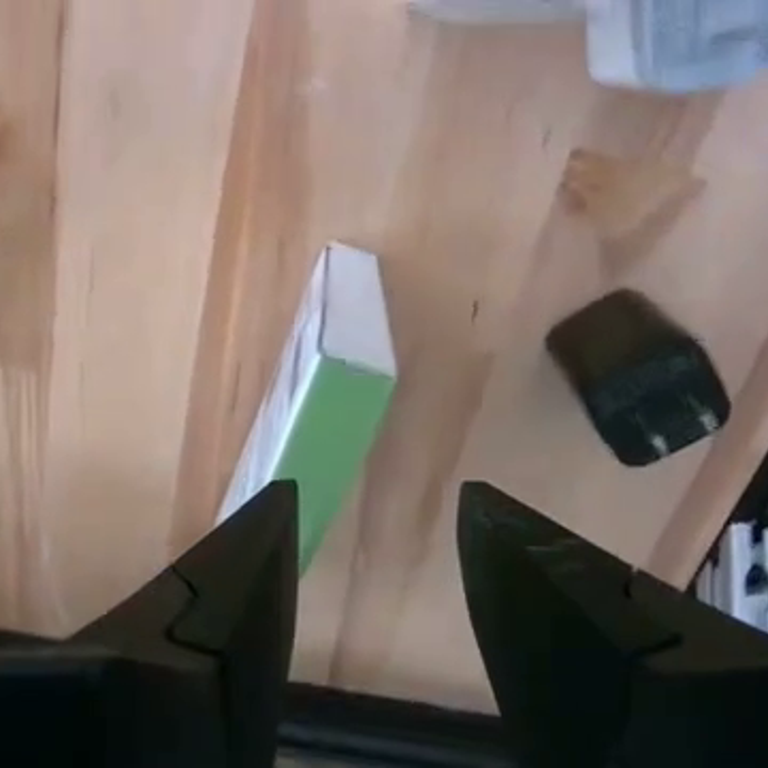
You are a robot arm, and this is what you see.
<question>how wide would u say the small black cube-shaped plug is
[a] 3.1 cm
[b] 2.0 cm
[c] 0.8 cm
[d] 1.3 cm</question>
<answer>a</answer>
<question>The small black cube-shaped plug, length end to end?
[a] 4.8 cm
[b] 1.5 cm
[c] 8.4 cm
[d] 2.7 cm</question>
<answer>a</answer>
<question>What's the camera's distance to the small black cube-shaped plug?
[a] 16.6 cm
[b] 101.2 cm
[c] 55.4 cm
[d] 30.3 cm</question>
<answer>a</answer>
